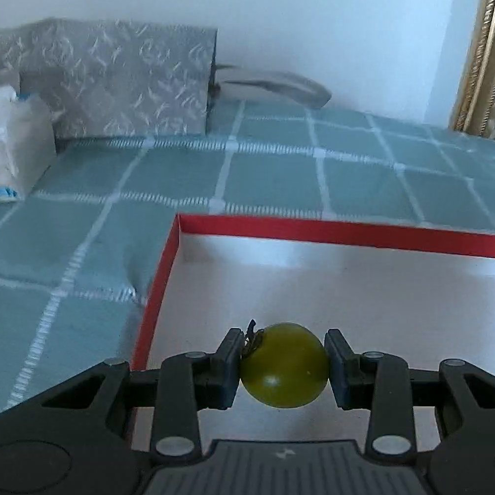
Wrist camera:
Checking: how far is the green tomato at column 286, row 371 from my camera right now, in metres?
approx. 0.119 metres

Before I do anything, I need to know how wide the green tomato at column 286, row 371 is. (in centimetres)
approx. 2.8 centimetres

